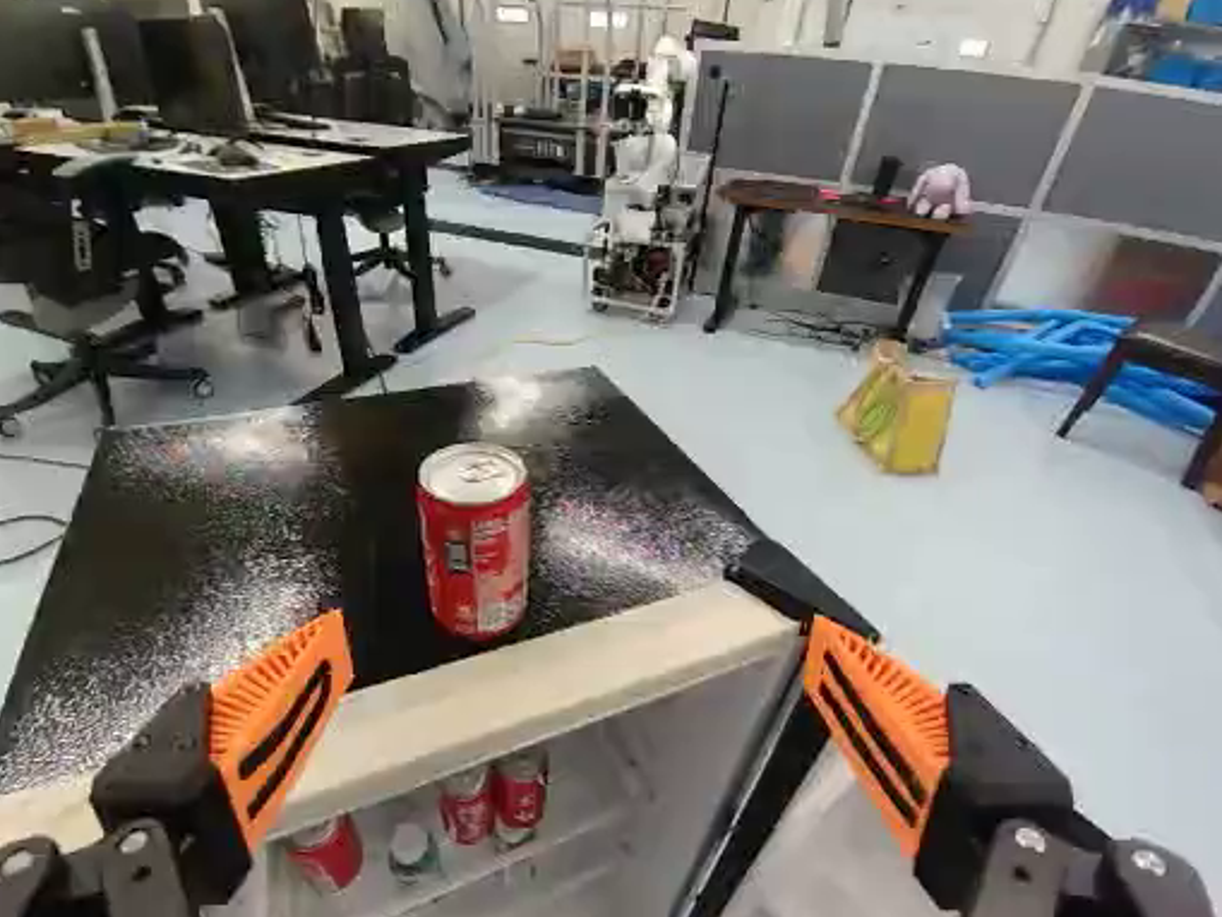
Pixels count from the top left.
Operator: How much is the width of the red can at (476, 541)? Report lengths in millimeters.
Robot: 56mm
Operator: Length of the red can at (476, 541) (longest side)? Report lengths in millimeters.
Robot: 113mm
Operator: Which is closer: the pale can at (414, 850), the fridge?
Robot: The fridge
